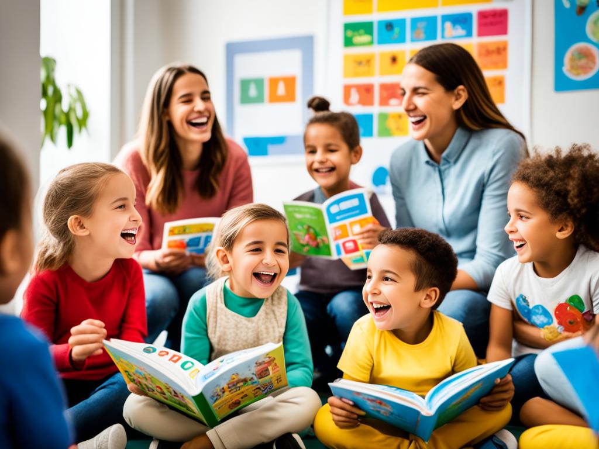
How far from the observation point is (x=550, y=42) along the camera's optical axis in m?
2.60

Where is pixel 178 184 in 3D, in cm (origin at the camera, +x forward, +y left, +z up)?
(211, 42, 14)

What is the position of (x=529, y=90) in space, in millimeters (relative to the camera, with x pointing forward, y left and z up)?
(2641, -1007, 589)

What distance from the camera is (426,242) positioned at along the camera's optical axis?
4.81 feet

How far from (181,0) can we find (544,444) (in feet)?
9.09

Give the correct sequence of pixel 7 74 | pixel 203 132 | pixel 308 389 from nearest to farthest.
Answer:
pixel 308 389 < pixel 7 74 < pixel 203 132

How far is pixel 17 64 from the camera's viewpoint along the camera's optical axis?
71.5 inches

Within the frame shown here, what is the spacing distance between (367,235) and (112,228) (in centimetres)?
74

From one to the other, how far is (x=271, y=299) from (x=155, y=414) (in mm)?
421

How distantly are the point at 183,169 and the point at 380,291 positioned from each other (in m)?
1.04

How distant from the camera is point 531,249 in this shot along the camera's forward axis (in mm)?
1511

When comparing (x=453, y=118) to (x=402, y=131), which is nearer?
(x=453, y=118)

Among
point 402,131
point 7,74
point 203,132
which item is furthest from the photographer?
point 402,131

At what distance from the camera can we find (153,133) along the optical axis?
213cm

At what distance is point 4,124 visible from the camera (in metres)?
1.79

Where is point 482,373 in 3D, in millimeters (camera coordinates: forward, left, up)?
(1175, -357, -292)

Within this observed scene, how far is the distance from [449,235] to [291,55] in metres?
1.44

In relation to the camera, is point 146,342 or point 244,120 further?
point 244,120

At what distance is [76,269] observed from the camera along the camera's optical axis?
153 cm

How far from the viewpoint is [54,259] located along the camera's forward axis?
1.49 meters

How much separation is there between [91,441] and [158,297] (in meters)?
0.65

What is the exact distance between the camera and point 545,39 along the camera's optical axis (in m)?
2.61
